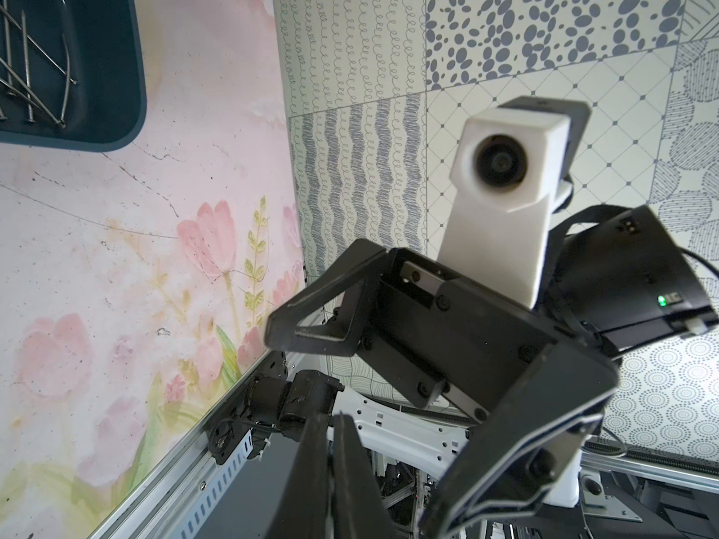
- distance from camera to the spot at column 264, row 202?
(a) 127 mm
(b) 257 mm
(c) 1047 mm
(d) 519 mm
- (d)
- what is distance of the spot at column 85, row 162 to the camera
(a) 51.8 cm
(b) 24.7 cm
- (b)
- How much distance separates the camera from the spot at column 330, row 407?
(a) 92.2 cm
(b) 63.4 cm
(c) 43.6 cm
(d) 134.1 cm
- (c)
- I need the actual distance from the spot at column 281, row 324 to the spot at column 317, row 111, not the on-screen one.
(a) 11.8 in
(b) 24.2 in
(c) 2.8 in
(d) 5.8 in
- (b)
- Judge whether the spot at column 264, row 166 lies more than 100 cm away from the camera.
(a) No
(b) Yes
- (a)
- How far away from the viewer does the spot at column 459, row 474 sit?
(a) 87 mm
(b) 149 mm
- (a)
